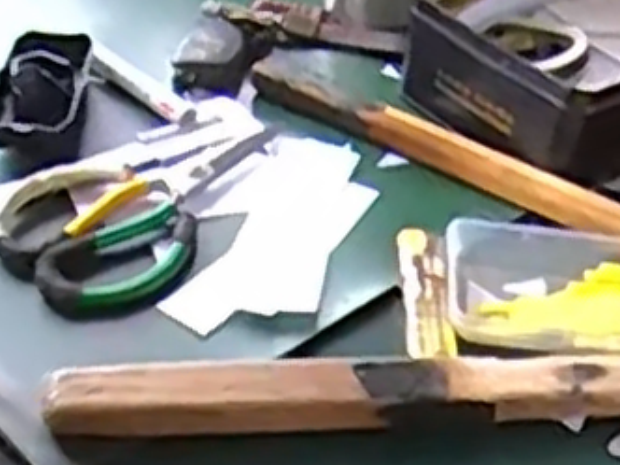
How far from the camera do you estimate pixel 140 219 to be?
25.29 inches

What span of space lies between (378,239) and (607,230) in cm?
11.5

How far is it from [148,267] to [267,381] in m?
0.117

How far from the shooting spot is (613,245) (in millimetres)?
643

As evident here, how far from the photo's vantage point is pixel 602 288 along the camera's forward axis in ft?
2.061

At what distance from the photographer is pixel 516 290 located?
2.070ft

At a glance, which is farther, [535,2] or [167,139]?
[535,2]

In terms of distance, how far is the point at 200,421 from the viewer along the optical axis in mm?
521

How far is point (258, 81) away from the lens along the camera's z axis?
0.768 metres

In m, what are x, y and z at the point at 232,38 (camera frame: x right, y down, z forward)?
(-0.051, -0.127, 0.791)

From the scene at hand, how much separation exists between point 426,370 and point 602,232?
0.458ft

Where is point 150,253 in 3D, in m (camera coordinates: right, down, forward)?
(-0.083, 0.011, 0.628)

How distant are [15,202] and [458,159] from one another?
0.819 feet

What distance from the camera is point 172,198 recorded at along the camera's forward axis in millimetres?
660

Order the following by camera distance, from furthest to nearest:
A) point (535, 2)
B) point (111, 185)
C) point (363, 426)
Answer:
point (535, 2) > point (111, 185) > point (363, 426)

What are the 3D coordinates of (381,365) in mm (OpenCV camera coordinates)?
(32, 60, 560)

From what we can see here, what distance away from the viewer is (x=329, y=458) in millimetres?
536

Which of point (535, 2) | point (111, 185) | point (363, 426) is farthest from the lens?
point (535, 2)

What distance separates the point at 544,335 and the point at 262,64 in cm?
26.6

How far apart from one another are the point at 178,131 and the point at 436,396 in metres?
0.249

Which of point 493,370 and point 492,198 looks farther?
point 492,198

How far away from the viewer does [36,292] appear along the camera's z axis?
0.610 metres

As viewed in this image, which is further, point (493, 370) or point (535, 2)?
point (535, 2)
